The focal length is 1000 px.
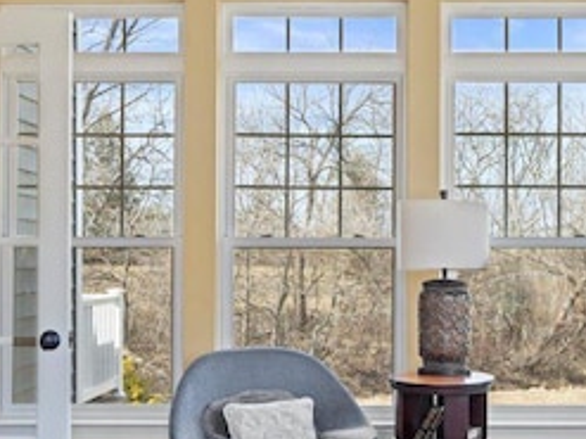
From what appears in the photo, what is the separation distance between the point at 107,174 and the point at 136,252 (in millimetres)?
418

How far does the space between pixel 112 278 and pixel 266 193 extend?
0.88 metres

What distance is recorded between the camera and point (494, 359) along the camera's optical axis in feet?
16.0

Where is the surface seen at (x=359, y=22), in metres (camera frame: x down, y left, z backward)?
(-0.98, -0.34, -5.09)

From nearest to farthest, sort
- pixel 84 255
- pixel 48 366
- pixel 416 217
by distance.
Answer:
pixel 48 366 < pixel 416 217 < pixel 84 255

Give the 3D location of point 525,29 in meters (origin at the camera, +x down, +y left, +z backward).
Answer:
(-0.95, -1.17, -4.99)

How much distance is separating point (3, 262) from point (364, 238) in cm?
180

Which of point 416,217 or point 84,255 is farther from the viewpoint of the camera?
point 84,255

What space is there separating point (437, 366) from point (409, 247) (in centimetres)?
55

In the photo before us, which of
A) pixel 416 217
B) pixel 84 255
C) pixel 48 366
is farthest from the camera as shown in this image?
pixel 84 255

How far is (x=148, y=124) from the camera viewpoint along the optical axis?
518 cm

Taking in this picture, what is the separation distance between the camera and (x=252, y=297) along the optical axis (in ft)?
16.6

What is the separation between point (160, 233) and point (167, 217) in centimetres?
9

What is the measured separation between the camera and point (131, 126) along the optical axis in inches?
204

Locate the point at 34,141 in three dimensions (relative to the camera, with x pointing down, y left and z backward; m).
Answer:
(-0.27, 0.90, -3.70)

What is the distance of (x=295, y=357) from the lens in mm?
4643

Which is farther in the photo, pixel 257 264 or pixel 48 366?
pixel 257 264

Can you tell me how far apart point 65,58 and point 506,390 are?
2.64m

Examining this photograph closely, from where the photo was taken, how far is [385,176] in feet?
16.5

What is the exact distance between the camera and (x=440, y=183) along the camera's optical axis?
16.1ft

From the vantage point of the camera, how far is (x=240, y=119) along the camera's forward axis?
5140mm

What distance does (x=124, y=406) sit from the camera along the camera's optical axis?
5.08 m
